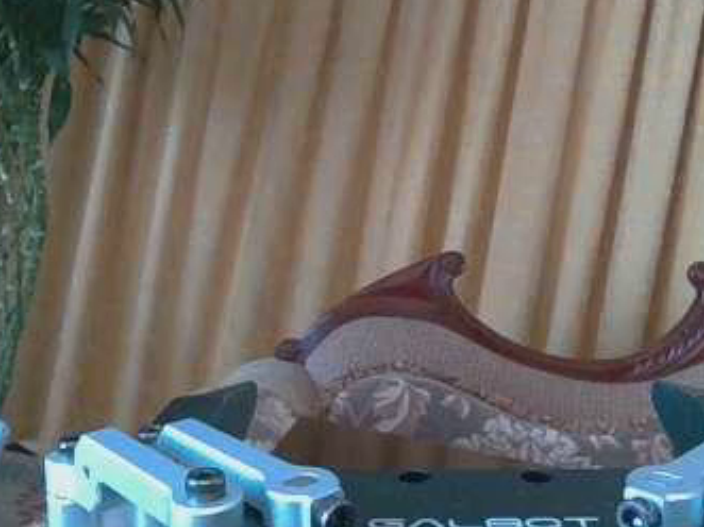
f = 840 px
How far is the spot at pixel (386, 52) to the spot at pixel (266, 313) in metres? Return JSON. -> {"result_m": 0.83}
What's the distance to the spot at pixel (56, 264) from the camera position in metres? Return JSON. -> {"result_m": 2.46}
Which sits in front relative to the camera, the spot at pixel (292, 364) or the spot at pixel (503, 266)? Return JSON. -> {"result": "spot at pixel (292, 364)"}
